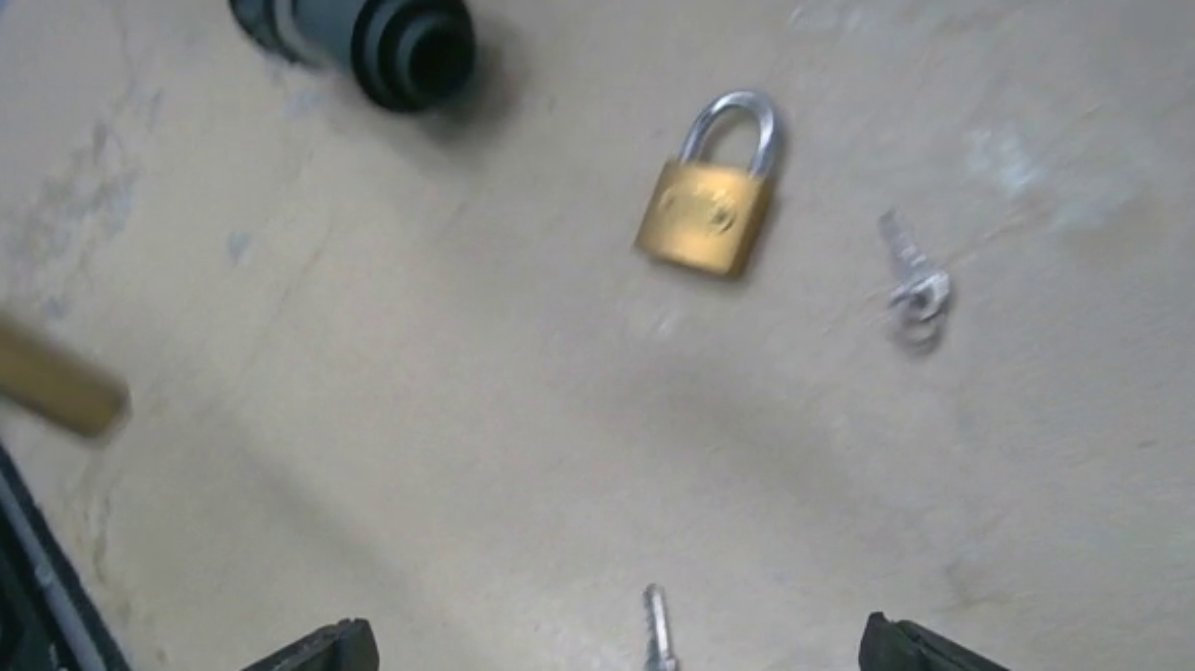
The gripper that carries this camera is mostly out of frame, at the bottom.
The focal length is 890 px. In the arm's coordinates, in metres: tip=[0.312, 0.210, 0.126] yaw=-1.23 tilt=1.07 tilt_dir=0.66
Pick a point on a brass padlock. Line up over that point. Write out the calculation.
Brass padlock: pixel (708, 198)
Going straight down, the gripper lands at: (827, 659)
Error right in the picture ≈ -0.024 m
Error up in the picture ≈ 0.139 m
Picture right, in the arm's axes = (cos(yaw), sin(yaw)) = (cos(-1.23), sin(-1.23)) = (0.334, -0.942)
Picture up, in the arm's axes = (-sin(yaw), cos(yaw)) = (0.942, 0.334)
Move = error right × picture right + error up × picture up = -0.024 × (0.334, -0.942) + 0.139 × (0.942, 0.334) = (0.123, 0.069) m
Goal = tip + move = (0.312, 0.210) + (0.123, 0.069) = (0.435, 0.279) m
Distance to move = √(0.123² + 0.069²) = 0.141 m
Lined up before moving (within 0.02 m)? 0.141 ≥ 0.02, so no
